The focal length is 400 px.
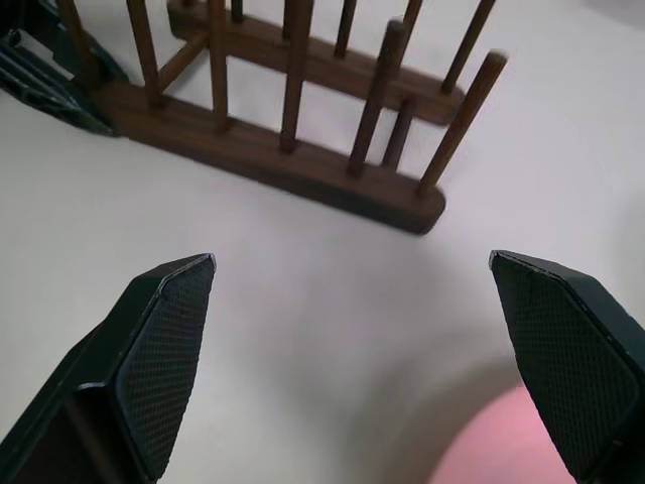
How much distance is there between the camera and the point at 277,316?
18.8 centimetres

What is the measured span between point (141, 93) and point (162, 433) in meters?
0.209

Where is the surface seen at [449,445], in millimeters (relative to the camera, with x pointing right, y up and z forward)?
(56, -86, 166)

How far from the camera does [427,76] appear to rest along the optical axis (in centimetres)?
28.0

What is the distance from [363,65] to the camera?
0.270 metres

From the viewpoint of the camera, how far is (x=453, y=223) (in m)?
0.230

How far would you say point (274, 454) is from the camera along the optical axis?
159mm

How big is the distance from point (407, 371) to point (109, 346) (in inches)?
5.86

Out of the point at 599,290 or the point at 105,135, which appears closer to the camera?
the point at 599,290

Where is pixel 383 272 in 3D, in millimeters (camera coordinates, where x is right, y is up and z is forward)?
(34, -16, 208)

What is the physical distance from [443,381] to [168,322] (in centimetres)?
14.7

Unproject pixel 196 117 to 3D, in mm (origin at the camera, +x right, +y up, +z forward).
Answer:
(-68, 69, 221)

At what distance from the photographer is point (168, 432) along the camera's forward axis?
0.235 ft

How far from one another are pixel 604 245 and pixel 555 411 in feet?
0.674

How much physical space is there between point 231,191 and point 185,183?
0.025 meters

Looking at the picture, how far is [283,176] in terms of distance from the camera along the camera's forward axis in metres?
0.214

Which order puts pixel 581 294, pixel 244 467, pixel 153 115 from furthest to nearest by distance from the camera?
pixel 153 115
pixel 244 467
pixel 581 294

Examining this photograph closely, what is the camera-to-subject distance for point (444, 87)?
0.272 meters

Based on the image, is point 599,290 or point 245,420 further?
point 245,420

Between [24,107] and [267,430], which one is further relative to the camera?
[24,107]

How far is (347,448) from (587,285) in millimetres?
125

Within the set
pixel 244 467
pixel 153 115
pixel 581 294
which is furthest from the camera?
pixel 153 115

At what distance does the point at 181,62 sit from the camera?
241 mm
